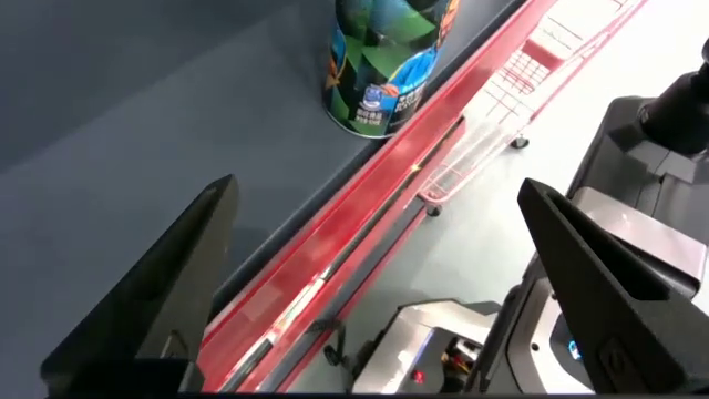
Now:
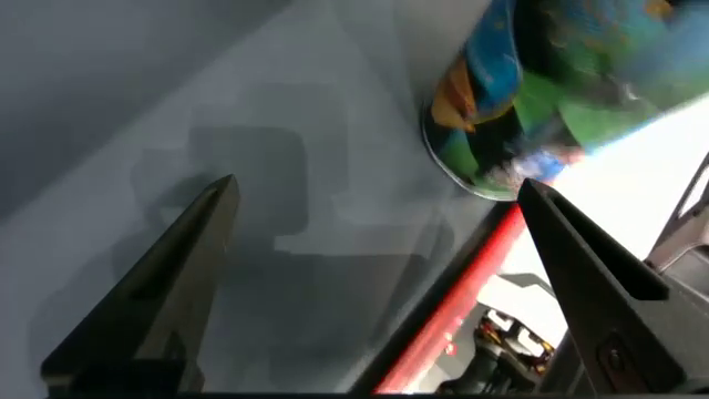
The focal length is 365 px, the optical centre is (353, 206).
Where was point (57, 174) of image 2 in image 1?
[86, 121]
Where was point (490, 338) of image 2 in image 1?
[460, 369]
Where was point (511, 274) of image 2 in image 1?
[473, 303]
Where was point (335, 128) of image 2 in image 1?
[269, 98]
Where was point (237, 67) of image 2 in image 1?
[208, 65]
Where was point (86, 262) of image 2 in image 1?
[102, 168]
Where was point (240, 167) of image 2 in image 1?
[207, 119]
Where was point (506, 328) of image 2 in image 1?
[474, 357]
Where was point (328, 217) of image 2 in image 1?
[262, 147]
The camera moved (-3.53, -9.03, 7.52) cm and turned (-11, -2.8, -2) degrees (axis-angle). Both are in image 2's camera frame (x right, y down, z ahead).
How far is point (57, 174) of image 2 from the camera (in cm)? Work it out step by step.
Match in image 1: (86, 121)
Lens distortion: small
Without the rotation = (86, 121) rotated by (11, 2.8, 2) degrees = (100, 38)
Disparity in y = 38 − 174 = -136 px
Pixels from centre = 38 − 206 = -168 px
Depth = (focal length × move down − pixels from centre × move ahead) ÷ disparity = (365 × (-9.03) − (-168) × 7.52) ÷ (-136) = (-3295.95 − (-1263.36)) ÷ (-136) = -2032.59 ÷ (-136) = 14.9 cm
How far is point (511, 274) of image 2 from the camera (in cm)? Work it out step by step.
Match in image 1: (473, 303)
Lens distortion: small
Without the rotation = (473, 303) rotated by (11, 2.8, 2) degrees = (487, 236)
Disparity in y = 236 − 274 = -38 px
Pixels from centre = 236 − 206 = 30 px
Depth = (focal length × move down − pixels from centre × move ahead) ÷ disparity = (365 × (-9.03) − 30 × 7.52) ÷ (-38) = (-3295.95 − 225.6) ÷ (-38) = -3521.55 ÷ (-38) = 92.7 cm
